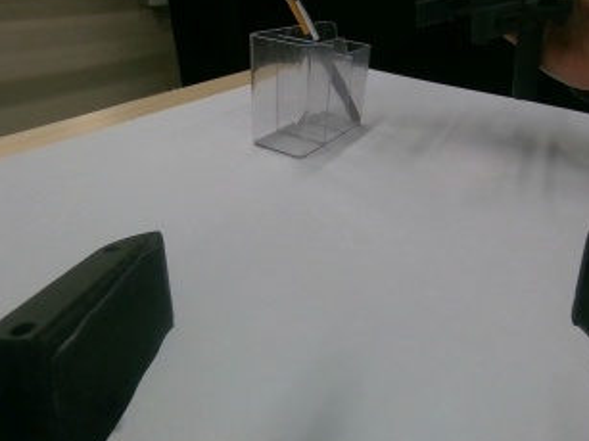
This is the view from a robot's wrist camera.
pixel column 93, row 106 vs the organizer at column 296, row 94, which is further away pixel column 93, row 106
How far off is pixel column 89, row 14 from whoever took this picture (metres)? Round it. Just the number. 1.45
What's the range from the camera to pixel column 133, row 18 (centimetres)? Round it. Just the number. 157
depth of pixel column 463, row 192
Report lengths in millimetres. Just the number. 348
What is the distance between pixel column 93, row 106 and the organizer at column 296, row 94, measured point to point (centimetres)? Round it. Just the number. 146
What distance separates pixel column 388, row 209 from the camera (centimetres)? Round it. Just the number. 32
